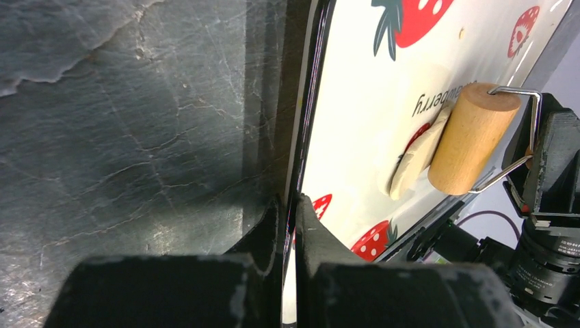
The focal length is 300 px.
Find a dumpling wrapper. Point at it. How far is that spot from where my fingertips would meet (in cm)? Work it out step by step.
Where the fingertips would meet: at (290, 202), depth ≈ 14.9 cm
Dumpling wrapper: at (417, 157), depth ≈ 23.4 cm
Ahead = object depth - fingertip depth = 23.4 - 14.9 = 8.5 cm
Right of the fingertips ≈ 9.9 cm
Down from the fingertips ≈ -2.5 cm
Distance = sqrt(ahead^2 + right^2 + down^2) = sqrt(8.5^2 + 9.9^2 + (-2.5)^2) = 13.3 cm
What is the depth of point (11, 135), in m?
0.068
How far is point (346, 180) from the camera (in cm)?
18.7
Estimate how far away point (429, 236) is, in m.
0.481
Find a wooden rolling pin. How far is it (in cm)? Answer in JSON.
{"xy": [484, 112], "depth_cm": 21.5}
